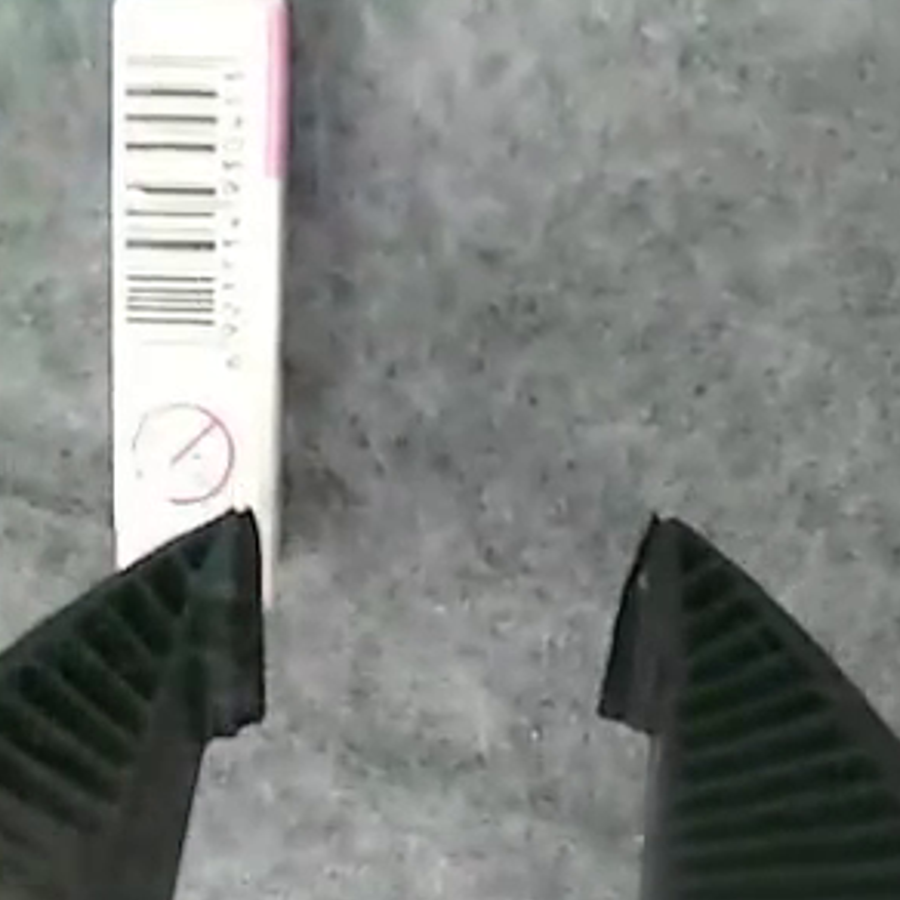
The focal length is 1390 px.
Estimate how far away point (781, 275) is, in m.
0.150
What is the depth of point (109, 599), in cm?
11.7
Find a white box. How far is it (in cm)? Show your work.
Position in the image: (198, 266)
Endpoints: (112, 297), (282, 297)
Apparent span = 282 - 112 = 170 px
Physical span ≈ 1.7 cm
Depth = focal length · physical span / apparent span = 1390 · 1.7 / 170 = 13.9 cm
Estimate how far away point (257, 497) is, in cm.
14.1
